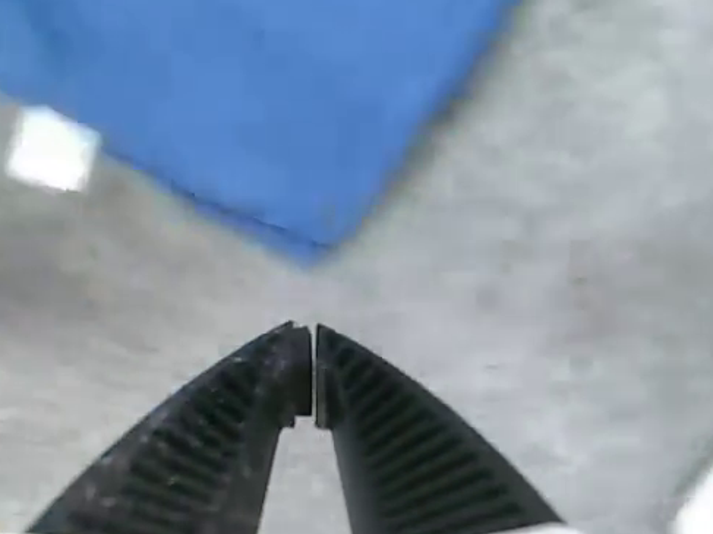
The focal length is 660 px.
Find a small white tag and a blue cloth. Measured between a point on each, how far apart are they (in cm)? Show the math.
Small white tag: at (54, 149), depth ≈ 18.2 cm
Blue cloth: at (262, 59), depth ≈ 16.9 cm
Difference in the image plane ≈ 6.2 cm
Depth difference = 18.2 − 16.9 = 1.3 cm
Straight-line distance = √(difference in the image plane² + depth difference²) = √(6.2² + 1.3²) = 6.3 cm
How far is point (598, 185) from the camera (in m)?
0.179
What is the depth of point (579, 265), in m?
0.189
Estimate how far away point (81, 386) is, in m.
0.216
